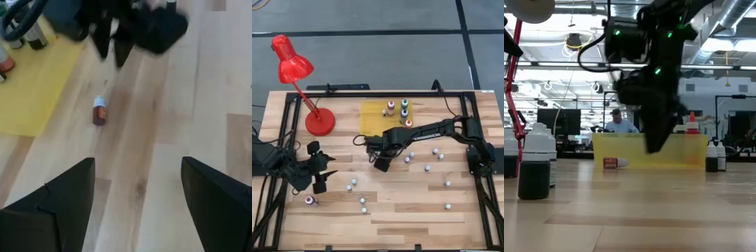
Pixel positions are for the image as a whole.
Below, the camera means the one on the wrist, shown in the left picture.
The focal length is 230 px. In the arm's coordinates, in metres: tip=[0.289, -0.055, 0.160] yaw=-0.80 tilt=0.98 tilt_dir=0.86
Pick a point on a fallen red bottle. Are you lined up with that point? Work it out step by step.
Fallen red bottle: pixel (98, 111)
Where the gripper would land, going straight down: (149, 237)
Error right in the picture ≈ -0.059 m
Error up in the picture ≈ 0.163 m
Picture right, in the arm's axes = (cos(yaw), sin(yaw)) = (cos(-0.80), sin(-0.80)) = (0.697, -0.717)
Picture up, in the arm's axes = (-sin(yaw), cos(yaw)) = (0.717, 0.697)
Move = error right × picture right + error up × picture up = -0.059 × (0.697, -0.717) + 0.163 × (0.717, 0.697) = (0.076, 0.156) m
Target = tip + move = (0.289, -0.055) + (0.076, 0.156) = (0.365, 0.101) m
Length of the move = √(0.076² + 0.156²) = 0.174 m
Lined up (within 0.02 m)? 0.174 ≥ 0.02, so no
